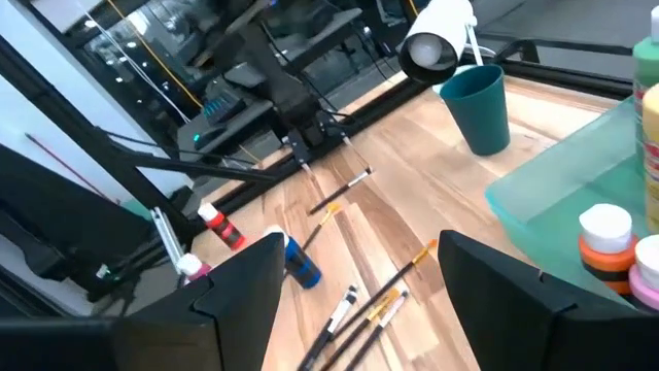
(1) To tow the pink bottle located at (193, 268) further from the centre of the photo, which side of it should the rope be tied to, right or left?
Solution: left
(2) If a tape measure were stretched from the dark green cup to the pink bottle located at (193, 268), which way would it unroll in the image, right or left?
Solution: left
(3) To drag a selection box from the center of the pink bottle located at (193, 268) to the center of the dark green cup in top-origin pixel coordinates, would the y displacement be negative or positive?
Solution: negative
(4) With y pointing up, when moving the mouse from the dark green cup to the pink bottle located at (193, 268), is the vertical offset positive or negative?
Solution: negative
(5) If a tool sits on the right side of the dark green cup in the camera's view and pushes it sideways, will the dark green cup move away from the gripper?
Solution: no
